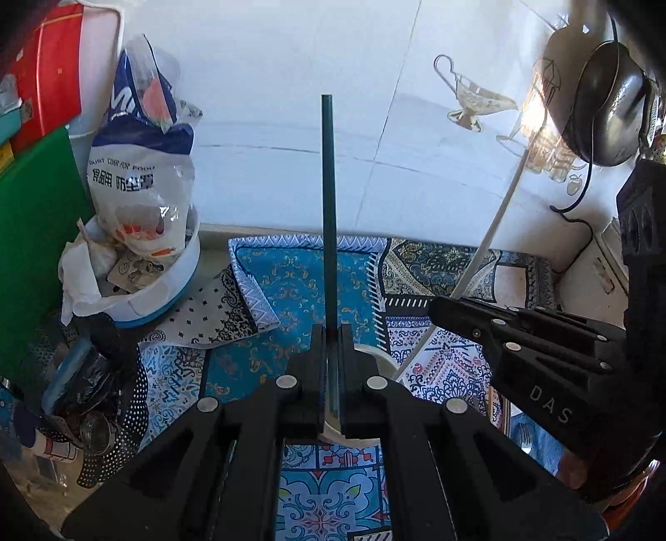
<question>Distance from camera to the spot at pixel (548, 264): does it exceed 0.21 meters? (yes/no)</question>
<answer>yes</answer>
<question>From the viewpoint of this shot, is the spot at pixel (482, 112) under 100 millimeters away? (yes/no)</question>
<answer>no</answer>
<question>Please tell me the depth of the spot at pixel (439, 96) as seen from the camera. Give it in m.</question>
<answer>Looks like 0.226 meters.</answer>
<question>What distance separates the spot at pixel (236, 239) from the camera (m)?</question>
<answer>Roughly 0.327 meters from the viewpoint.</answer>
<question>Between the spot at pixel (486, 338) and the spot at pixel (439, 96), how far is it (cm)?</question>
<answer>Around 26.8 centimeters.</answer>
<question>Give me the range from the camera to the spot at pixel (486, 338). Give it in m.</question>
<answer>Roughly 0.097 meters from the viewpoint.</answer>
